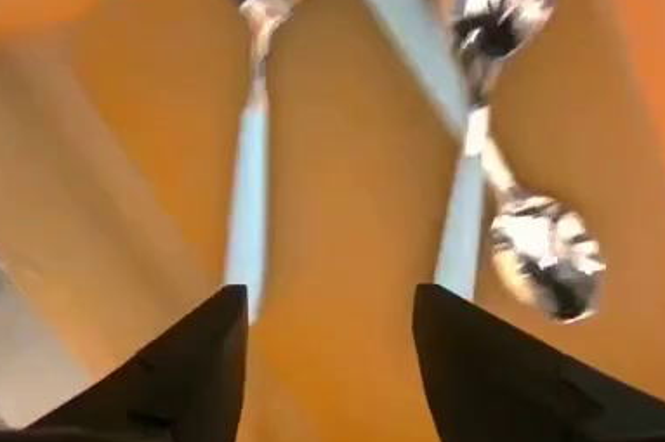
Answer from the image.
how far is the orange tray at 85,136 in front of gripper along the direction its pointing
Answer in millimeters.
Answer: 112
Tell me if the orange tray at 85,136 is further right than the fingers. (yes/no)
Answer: No
